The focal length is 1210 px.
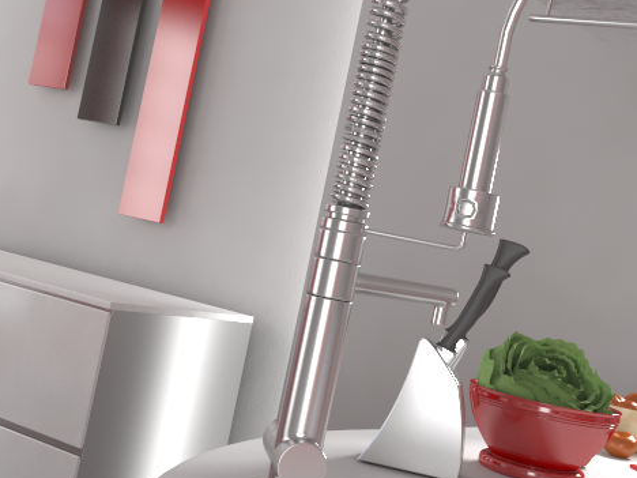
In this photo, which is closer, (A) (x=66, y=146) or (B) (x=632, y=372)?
(B) (x=632, y=372)

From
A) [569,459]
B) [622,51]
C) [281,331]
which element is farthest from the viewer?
[281,331]

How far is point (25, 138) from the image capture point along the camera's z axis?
457cm

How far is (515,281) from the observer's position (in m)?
3.08

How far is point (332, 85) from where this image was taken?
3754mm

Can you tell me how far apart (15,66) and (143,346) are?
1737 millimetres

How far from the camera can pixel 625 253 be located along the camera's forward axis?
291 centimetres

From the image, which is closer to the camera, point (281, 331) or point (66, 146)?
point (281, 331)

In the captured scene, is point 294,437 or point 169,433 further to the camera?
point 169,433

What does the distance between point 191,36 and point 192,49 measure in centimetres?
5

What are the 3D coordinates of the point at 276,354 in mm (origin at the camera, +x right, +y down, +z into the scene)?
(-128, 358, 3758)

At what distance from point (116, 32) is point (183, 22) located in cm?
31

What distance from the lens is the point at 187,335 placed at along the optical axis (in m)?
3.51

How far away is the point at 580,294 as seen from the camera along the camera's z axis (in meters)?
2.97

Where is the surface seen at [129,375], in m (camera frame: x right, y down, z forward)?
(-0.52, 0.37, 3.35)

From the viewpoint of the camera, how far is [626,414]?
7.34 ft

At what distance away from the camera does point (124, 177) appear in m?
4.24

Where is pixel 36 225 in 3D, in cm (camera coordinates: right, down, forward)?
(-104, -5, 448)

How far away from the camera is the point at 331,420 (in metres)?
3.36

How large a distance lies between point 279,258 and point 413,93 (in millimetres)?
763

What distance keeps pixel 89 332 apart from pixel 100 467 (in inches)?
14.6

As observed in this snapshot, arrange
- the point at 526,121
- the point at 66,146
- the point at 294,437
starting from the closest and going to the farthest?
the point at 294,437 < the point at 526,121 < the point at 66,146

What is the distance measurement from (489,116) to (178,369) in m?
2.66
